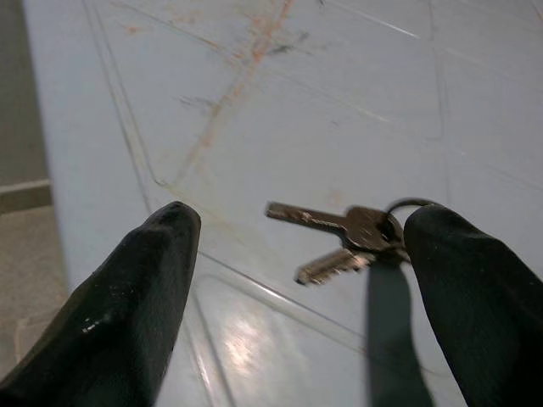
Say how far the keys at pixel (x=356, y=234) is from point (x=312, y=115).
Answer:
69 mm.
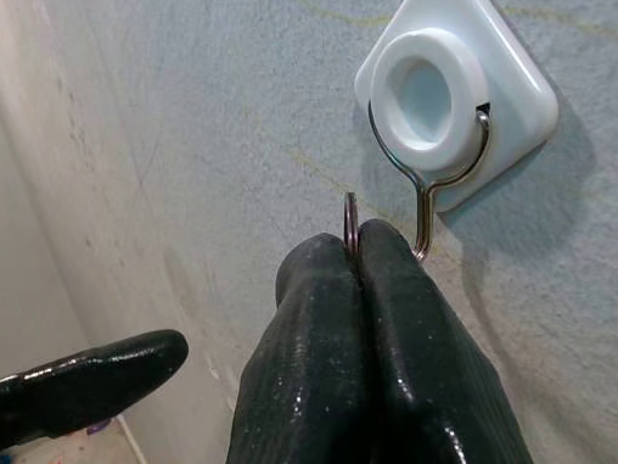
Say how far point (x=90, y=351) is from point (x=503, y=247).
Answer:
173 mm.
